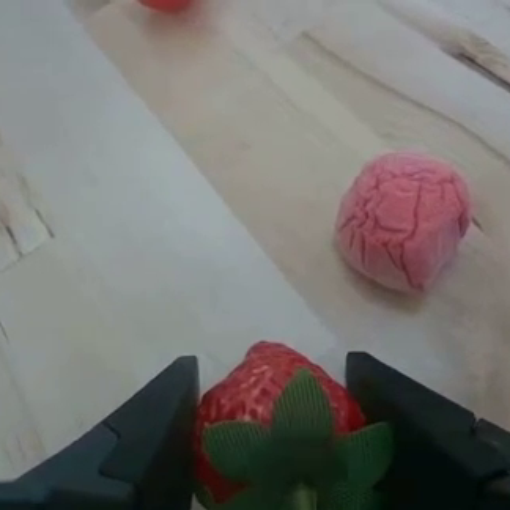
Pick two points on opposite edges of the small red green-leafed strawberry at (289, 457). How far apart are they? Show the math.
Real size ≈ 3.1 cm
Opposite edges: (195, 436), (379, 478)
Size in pixels = √((379 - 195)² + (478 - 436)²) = 189 px
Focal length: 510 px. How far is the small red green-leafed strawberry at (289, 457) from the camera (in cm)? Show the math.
Distance = focal length × real size / size in pixels = 510 × 3.1 / 189 = 8.4 cm
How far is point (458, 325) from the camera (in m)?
0.11
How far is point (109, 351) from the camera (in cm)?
12.6
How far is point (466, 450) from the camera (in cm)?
6.4
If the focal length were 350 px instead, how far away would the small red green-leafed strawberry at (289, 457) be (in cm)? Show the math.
Distance = focal length × real size / size in pixels = 350 × 3.1 / 189 = 5.7 cm
